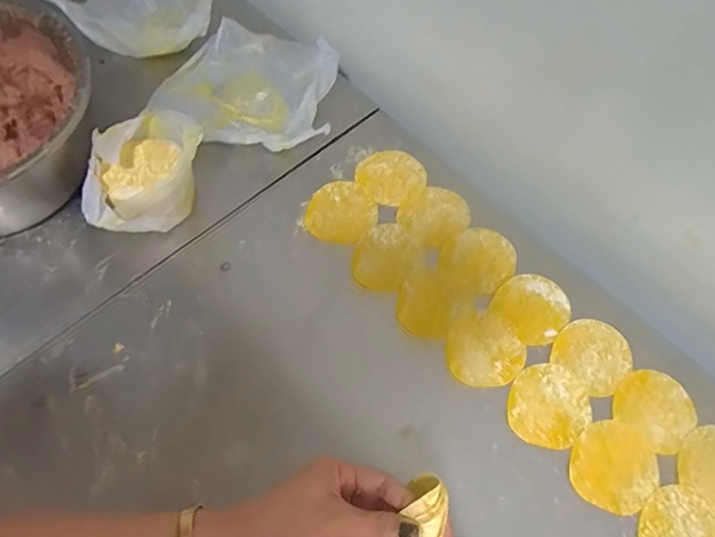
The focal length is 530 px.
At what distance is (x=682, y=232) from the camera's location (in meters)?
0.534

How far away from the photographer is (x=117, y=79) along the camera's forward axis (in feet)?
2.279

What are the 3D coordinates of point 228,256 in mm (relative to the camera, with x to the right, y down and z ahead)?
(-143, -13, 590)

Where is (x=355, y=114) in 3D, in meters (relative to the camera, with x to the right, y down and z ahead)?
(-0.003, -0.193, 0.682)

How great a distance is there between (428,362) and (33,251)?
0.445 meters

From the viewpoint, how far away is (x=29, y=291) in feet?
1.852

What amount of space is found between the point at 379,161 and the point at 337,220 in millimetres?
98

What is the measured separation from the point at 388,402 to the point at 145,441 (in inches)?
9.20

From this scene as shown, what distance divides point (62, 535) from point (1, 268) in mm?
385

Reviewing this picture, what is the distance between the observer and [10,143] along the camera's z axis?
0.543 m

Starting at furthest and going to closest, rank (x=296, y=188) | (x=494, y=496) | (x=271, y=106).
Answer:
(x=271, y=106) → (x=296, y=188) → (x=494, y=496)

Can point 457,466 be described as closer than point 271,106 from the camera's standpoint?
Yes

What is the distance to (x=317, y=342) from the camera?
0.544 meters

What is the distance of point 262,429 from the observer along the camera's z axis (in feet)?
1.660

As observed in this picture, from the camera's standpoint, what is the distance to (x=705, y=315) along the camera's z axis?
1.751 feet

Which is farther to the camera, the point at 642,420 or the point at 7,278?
the point at 7,278

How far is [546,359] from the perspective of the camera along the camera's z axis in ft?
1.780

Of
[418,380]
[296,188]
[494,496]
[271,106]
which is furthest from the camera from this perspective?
[271,106]

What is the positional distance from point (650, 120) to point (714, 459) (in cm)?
33.8

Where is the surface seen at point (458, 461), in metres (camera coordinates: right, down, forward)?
(0.095, 0.182, 0.492)

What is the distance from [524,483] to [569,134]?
382 millimetres

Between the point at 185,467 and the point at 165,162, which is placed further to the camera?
the point at 165,162

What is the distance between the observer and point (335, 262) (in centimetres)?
58.6
